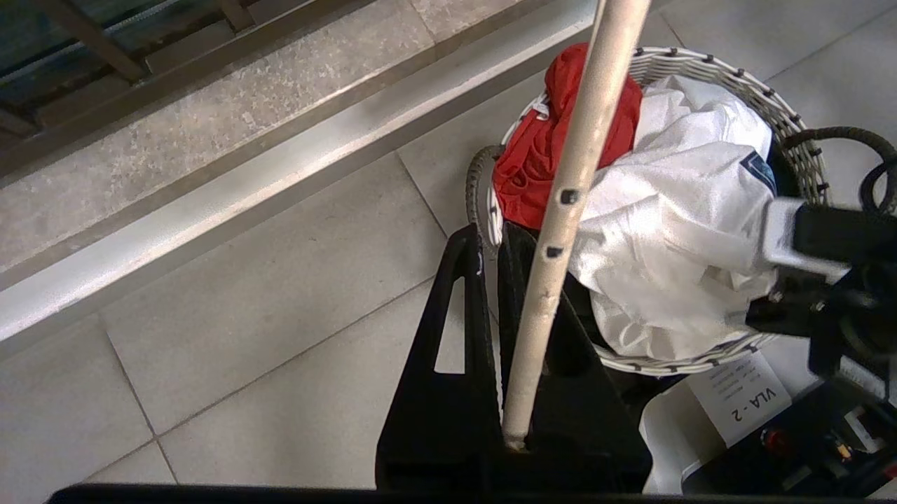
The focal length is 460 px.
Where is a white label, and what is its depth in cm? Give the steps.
Location: (743, 396)
Endpoints: (706, 413), (772, 372)
Span in the image = sqrt((772 - 706)**2 + (413 - 372)**2) = 78 px
Real span ~ 9.8 cm
Distance = focal length * real span / span in the image = 460 * 9.8 / 78 = 57.8 cm
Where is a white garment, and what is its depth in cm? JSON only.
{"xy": [668, 264], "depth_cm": 43.0}
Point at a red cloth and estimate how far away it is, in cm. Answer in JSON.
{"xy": [528, 162], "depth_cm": 49.3}
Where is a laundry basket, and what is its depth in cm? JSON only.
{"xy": [659, 61], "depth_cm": 52.1}
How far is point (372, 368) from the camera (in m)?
0.793
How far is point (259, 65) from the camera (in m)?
0.564
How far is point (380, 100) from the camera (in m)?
0.682
